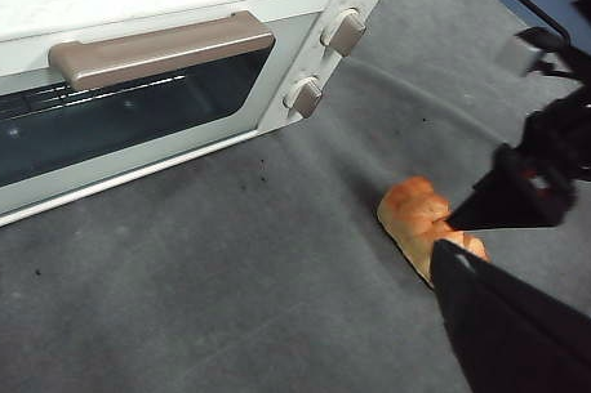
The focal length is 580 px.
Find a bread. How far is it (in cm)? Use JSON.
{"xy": [421, 219], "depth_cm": 49.6}
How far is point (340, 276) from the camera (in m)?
0.49
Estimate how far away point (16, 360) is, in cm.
36.9
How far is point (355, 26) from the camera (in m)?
0.44
